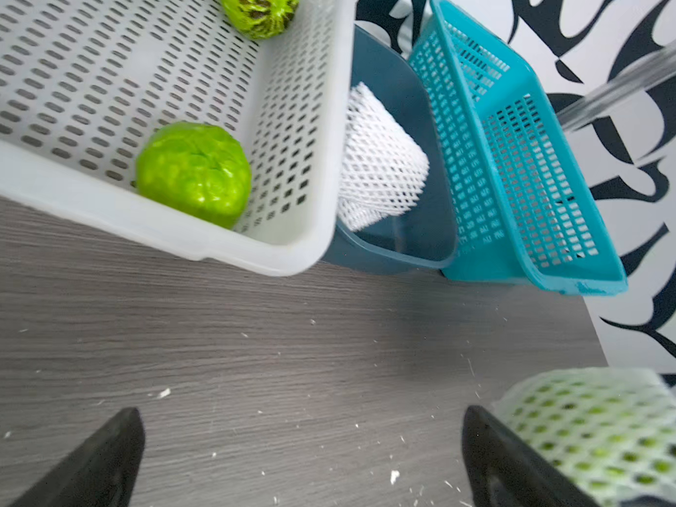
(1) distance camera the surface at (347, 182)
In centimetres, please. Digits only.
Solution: 27
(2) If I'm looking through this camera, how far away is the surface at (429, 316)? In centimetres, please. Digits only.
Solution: 37
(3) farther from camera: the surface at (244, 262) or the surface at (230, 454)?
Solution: surface at (230, 454)
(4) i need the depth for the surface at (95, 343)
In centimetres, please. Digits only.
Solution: 17
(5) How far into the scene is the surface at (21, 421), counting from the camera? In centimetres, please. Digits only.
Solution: 15
